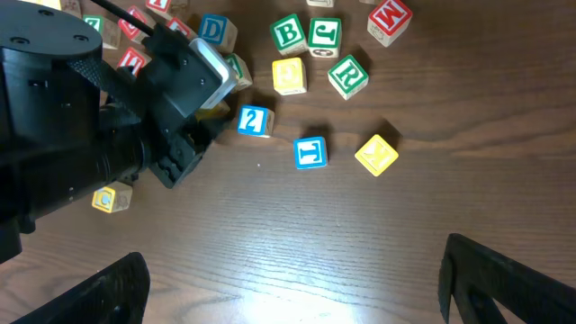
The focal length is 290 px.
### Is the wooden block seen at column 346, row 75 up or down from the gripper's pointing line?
up

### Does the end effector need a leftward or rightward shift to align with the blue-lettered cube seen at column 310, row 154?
right

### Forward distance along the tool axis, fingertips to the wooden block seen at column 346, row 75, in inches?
approx. 8.8 in

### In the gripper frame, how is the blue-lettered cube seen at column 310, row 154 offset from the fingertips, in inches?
right by 1.0 in, down by 1.8 in and forward by 7.8 in

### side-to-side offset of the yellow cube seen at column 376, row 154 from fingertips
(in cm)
right by 8.7 cm

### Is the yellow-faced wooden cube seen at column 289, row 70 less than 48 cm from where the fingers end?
yes

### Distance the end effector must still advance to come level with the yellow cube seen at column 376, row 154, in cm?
approx. 18.7 cm

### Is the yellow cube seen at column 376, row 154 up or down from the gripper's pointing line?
down

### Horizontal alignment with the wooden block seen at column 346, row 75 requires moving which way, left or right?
right

